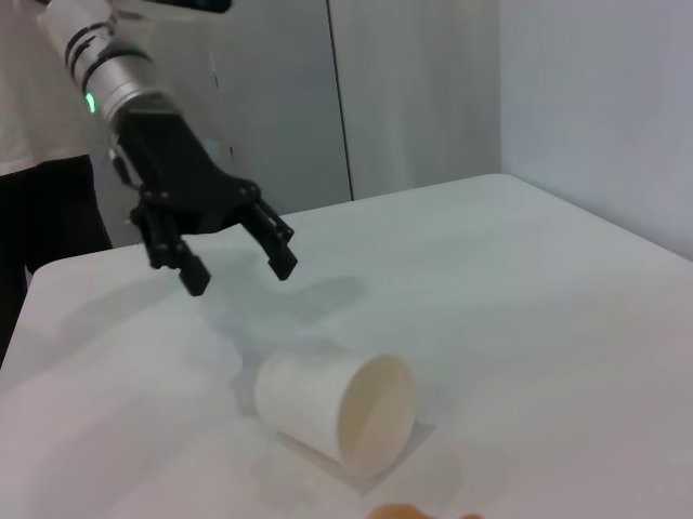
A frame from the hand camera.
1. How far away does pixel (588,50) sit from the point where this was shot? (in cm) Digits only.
69.6
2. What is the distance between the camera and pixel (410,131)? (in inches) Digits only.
53.4
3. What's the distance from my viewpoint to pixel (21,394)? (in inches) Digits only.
20.1
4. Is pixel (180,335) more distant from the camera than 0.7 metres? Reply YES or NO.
NO
